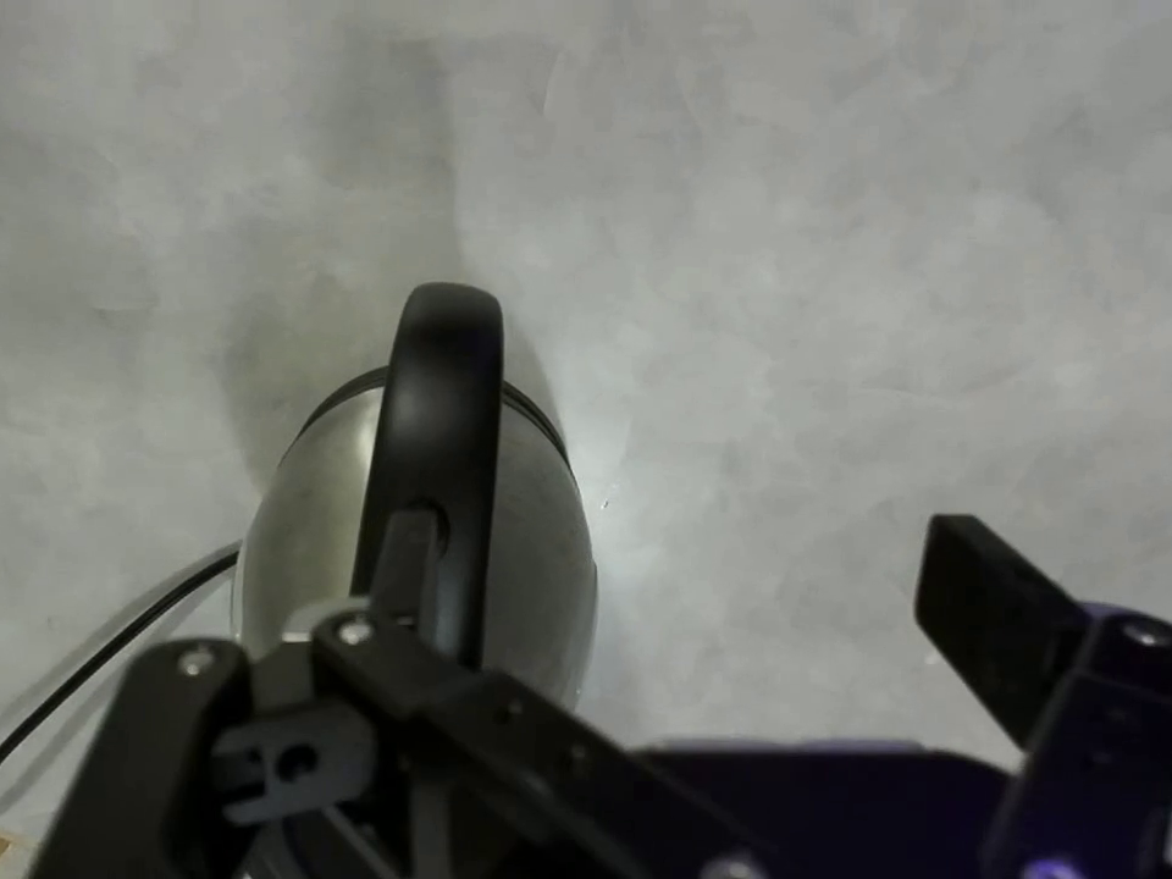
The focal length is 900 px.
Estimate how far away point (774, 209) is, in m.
0.455
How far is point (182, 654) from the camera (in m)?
0.106
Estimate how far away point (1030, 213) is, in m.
0.459
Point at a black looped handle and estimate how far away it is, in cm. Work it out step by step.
Pixel: (437, 435)
Edges: (371, 467), (494, 477)
Size in the image = sqrt((494 - 371)^2 + (477 - 467)^2) = 123 px
True size ≈ 3.6 cm
Distance = focal length * true size / size in the image = 900 * 3.6 / 123 = 26.3 cm
